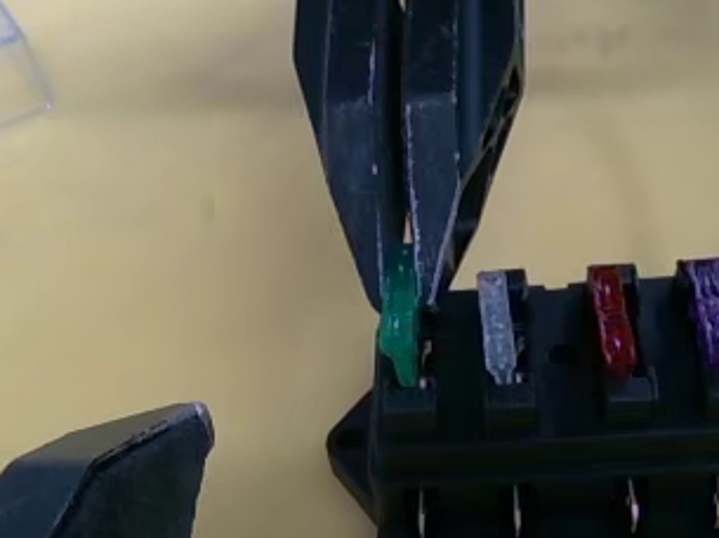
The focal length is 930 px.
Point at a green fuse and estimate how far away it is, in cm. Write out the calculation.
Pixel: (401, 286)
Edge pixels: (398, 258), (398, 376)
Size in the image = 376 − 258 = 118 px
Physical size ≈ 1.7 cm
Depth = focal length × physical size ÷ size in the image = 930 × 1.7 ÷ 118 = 13.4 cm
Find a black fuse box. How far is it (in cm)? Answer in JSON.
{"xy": [578, 470], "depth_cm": 13.9}
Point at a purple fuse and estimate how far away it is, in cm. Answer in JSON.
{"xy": [710, 281], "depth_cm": 14.8}
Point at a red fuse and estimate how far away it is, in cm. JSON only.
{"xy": [607, 281], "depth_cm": 14.4}
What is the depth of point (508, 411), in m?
0.136
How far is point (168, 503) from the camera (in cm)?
9.3
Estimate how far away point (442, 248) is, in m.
0.134
